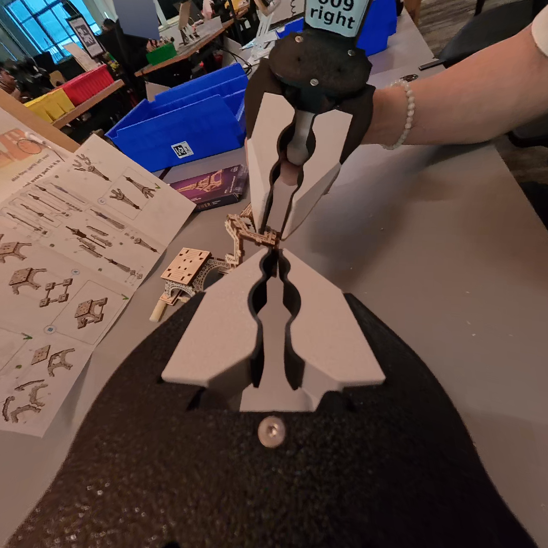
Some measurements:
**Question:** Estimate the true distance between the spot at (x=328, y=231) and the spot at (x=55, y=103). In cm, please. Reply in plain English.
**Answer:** They're about 205.1 cm apart.

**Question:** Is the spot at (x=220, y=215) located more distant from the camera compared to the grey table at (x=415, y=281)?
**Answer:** Yes.

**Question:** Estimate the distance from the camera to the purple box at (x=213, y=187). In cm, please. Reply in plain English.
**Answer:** The camera is 39.5 cm from the purple box at (x=213, y=187).

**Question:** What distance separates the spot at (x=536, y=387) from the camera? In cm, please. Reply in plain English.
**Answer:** Looks like 14.8 cm.

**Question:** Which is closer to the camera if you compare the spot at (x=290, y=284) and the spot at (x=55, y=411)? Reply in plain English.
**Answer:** The spot at (x=290, y=284) is nearer the lens.

